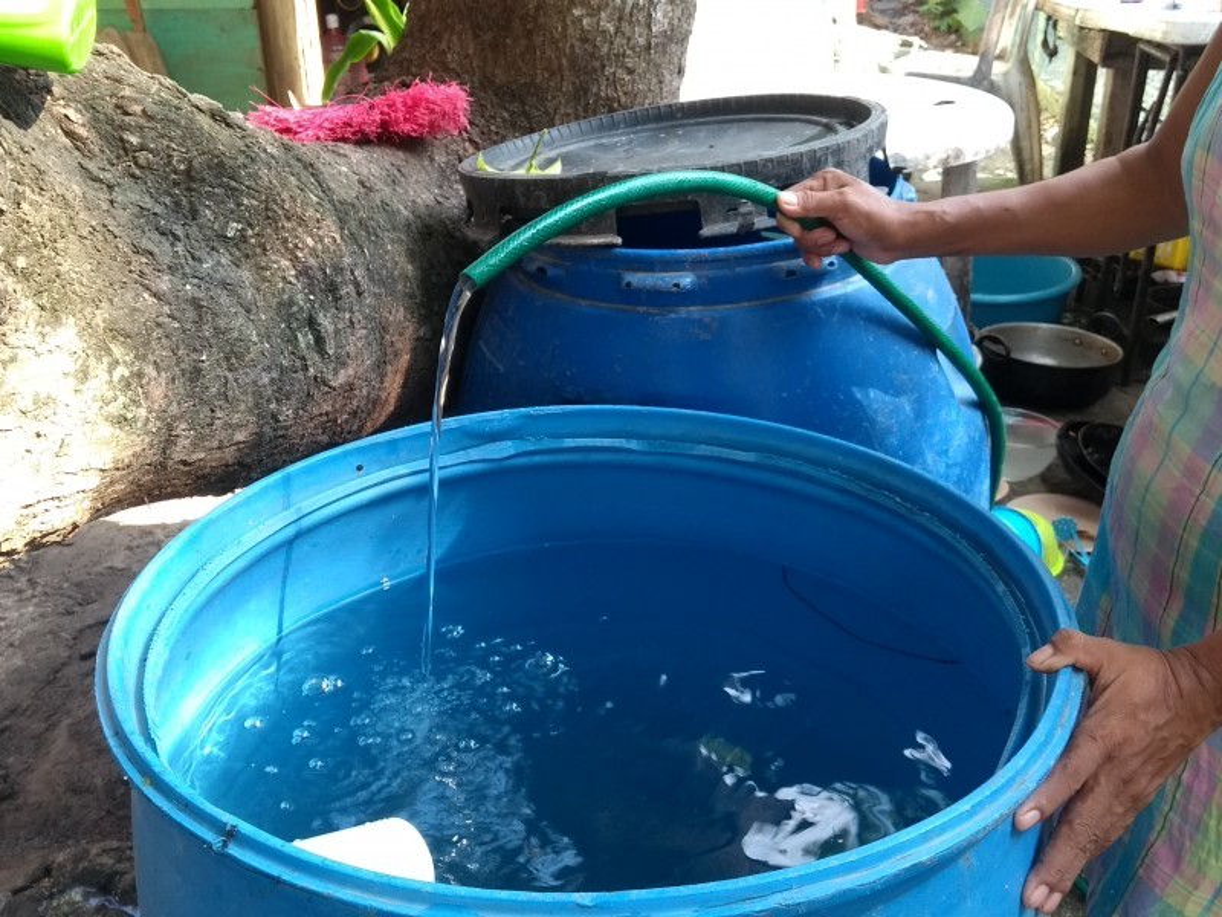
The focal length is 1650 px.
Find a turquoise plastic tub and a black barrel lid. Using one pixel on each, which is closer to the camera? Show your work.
Turquoise plastic tub: pixel (1021, 288), depth ≈ 367.5 cm
Black barrel lid: pixel (672, 147), depth ≈ 194.4 cm
Depths: 194.4 < 367.5
Closer: black barrel lid
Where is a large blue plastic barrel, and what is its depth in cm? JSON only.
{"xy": [732, 346], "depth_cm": 172.8}
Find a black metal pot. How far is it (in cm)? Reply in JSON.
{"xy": [1048, 364], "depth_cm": 306.4}
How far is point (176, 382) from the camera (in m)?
1.531
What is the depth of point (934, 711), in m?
1.622
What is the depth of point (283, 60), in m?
3.801
